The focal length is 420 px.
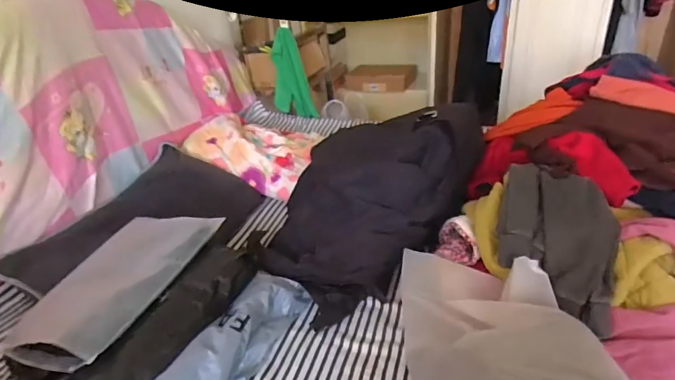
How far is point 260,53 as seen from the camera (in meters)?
1.859

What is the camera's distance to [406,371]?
0.756 m

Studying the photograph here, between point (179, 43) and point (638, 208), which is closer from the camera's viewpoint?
point (638, 208)

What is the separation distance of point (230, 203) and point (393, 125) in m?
0.598

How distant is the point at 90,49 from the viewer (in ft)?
3.666

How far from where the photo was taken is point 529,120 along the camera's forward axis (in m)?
1.094

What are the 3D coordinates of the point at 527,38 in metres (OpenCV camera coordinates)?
(0.835, -0.666, 1.855)

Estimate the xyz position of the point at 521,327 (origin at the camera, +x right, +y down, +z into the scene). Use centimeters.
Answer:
(27.6, 20.6, 63.4)

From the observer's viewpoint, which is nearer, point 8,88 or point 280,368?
point 280,368

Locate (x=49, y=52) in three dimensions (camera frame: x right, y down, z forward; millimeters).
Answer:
(-686, -326, 1005)

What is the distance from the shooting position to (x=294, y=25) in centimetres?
234.3

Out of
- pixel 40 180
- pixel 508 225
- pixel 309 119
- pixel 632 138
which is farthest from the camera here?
pixel 309 119

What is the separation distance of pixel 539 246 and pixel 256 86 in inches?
56.27

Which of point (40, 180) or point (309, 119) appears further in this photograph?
point (309, 119)

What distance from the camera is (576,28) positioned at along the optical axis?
176.8 cm

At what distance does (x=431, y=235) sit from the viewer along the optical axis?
891mm

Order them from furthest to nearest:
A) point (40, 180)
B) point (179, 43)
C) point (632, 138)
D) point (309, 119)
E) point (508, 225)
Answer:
point (309, 119)
point (179, 43)
point (40, 180)
point (632, 138)
point (508, 225)

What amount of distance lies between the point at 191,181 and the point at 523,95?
151.9cm

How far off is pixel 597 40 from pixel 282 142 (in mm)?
1395

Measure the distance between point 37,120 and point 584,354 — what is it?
46.81 inches

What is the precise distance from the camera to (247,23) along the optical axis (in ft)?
6.424

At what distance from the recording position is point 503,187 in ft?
2.804

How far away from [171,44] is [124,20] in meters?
0.177
